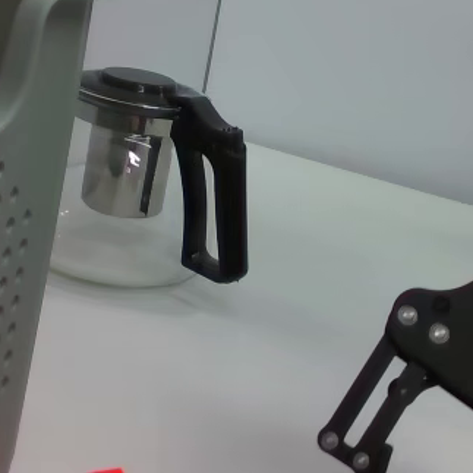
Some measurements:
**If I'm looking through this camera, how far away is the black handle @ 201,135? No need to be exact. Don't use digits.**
Fifty-one centimetres.

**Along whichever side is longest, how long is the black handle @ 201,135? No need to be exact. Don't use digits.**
Eleven centimetres.

